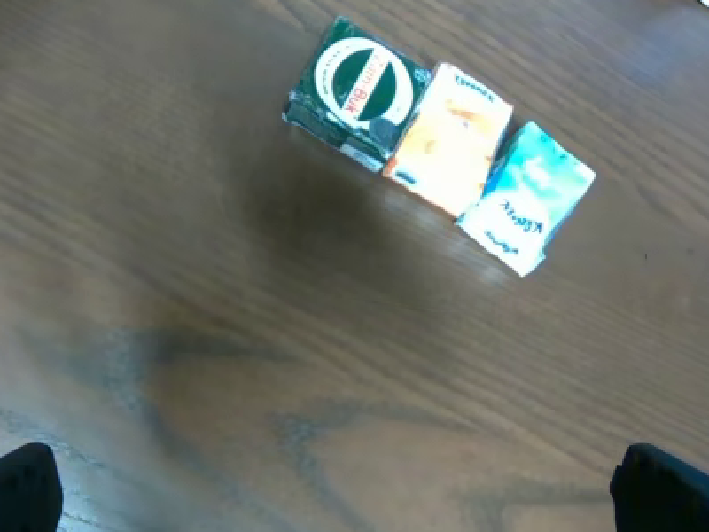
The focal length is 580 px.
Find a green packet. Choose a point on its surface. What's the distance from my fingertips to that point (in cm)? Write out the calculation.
Where the fingertips would meet: pixel (325, 480), depth ≈ 9.5 cm
Green packet: pixel (357, 91), depth ≈ 30.6 cm
Ahead = object depth - fingertip depth = 30.6 - 9.5 = 21.1 cm
Right of the fingertips ≈ 1.4 cm
Down from the fingertips ≈ -13.2 cm
Distance = sqrt(ahead^2 + right^2 + down^2) = sqrt(21.1^2 + 1.4^2 + (-13.2)^2) = 24.9 cm
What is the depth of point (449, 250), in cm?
32.9
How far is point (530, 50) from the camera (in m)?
0.385
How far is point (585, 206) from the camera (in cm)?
36.7
